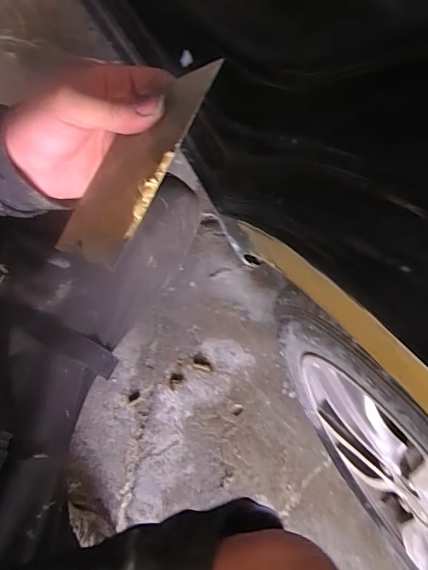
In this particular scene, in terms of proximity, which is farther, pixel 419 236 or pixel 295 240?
pixel 295 240

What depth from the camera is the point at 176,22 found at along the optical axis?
60.2 centimetres

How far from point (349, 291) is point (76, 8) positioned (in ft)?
3.619

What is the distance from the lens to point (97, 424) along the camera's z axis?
31.94 inches

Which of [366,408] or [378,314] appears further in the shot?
[366,408]

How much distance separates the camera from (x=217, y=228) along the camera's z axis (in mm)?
907

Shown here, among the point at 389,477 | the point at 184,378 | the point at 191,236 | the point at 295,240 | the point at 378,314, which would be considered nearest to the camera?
the point at 378,314

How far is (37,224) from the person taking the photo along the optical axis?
52.8 centimetres

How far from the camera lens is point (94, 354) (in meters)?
0.529

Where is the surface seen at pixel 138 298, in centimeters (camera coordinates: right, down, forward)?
(-10.9, 1.9, 59.9)

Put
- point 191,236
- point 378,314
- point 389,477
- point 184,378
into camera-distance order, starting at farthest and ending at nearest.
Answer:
point 184,378
point 191,236
point 389,477
point 378,314

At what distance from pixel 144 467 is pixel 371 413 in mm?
508

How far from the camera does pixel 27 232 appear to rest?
0.518 meters

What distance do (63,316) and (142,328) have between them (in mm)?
347

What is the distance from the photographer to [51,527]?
445 millimetres

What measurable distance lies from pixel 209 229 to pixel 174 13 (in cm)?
41.4

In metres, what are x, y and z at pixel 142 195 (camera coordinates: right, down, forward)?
(-0.041, -0.052, 0.241)

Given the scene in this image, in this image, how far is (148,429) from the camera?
0.818m

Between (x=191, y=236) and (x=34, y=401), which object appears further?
(x=191, y=236)

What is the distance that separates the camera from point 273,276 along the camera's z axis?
88.1cm

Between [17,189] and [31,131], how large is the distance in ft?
0.205

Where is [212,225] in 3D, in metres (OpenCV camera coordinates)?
(-0.003, -0.131, 0.911)

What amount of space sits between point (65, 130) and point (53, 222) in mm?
275
